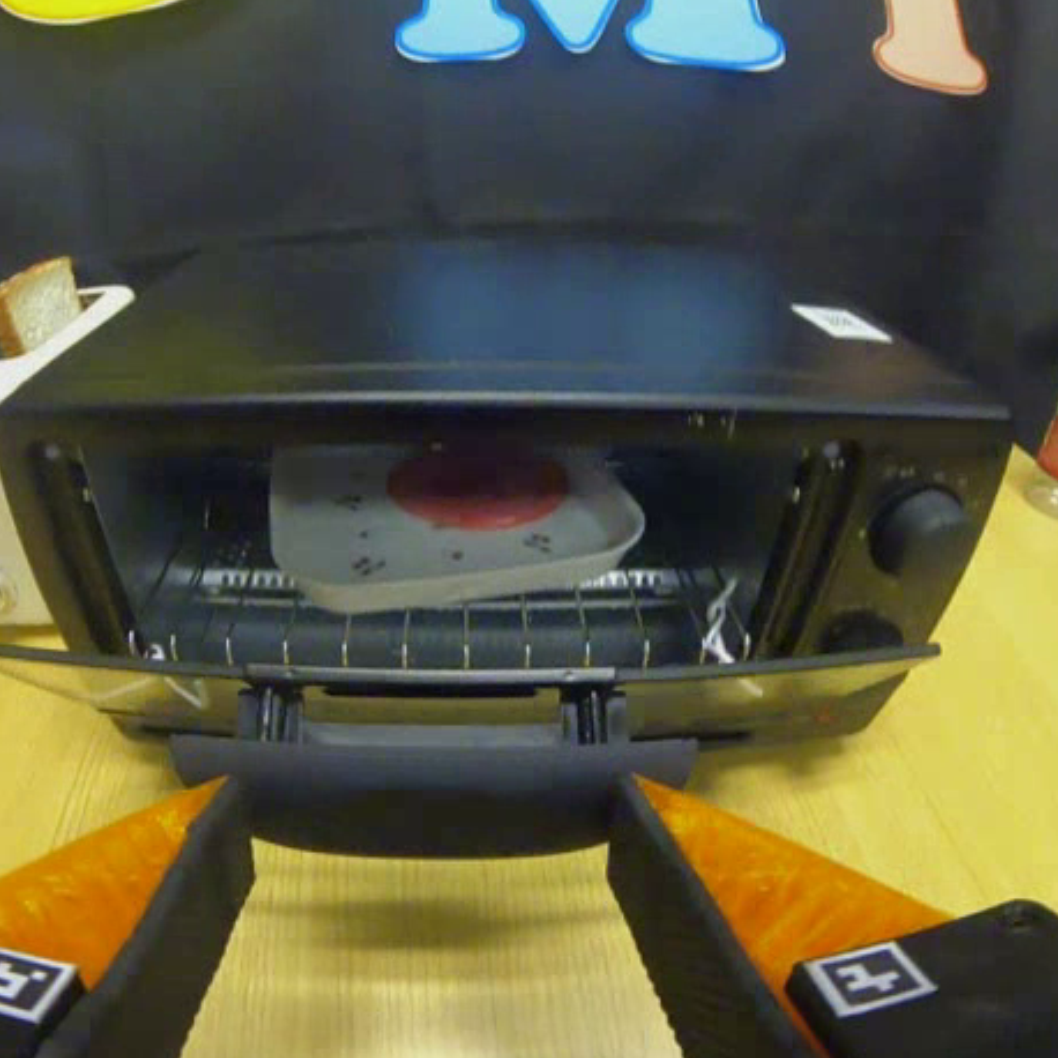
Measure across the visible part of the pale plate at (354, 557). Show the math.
Real size ≈ 15.8 cm
Edge pixels: (271, 530), (643, 530)
Size in the image = 643 - 271 = 372 px
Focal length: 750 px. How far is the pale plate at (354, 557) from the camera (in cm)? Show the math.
Depth = focal length * real size / size in the image = 750 * 15.8 / 372 = 31.9 cm
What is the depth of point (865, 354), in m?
0.23
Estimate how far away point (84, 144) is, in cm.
53.7
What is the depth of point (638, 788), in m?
0.13
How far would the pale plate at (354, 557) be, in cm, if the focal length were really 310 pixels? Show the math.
Depth = focal length * real size / size in the image = 310 * 15.8 / 372 = 13.2 cm
